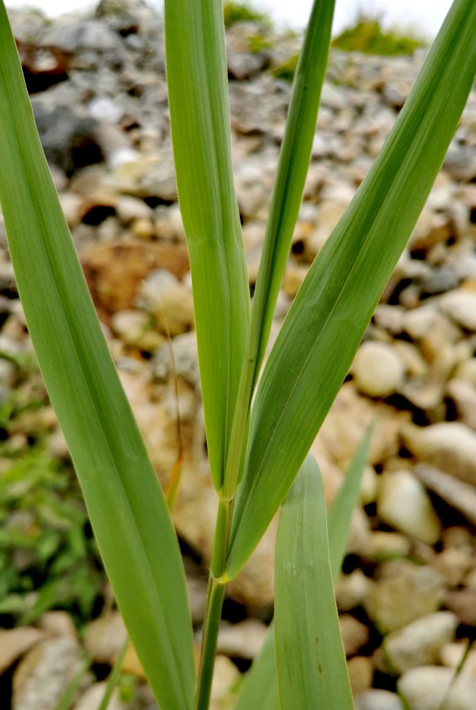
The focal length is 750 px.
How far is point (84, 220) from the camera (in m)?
0.753
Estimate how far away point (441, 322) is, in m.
0.676
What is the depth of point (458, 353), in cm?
66.0
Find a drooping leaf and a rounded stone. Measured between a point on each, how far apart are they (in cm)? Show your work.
Drooping leaf: at (347, 504), depth: about 43.4 cm
Rounded stone: at (408, 506), depth: about 55.5 cm
Difference across the image: about 6.7 cm
Depth difference = 55.5 - 43.4 = 12.1 cm
Straight-line distance = sqrt(difference across the image^2 + depth difference^2) = sqrt(6.7^2 + 12.1^2) = 13.8 cm
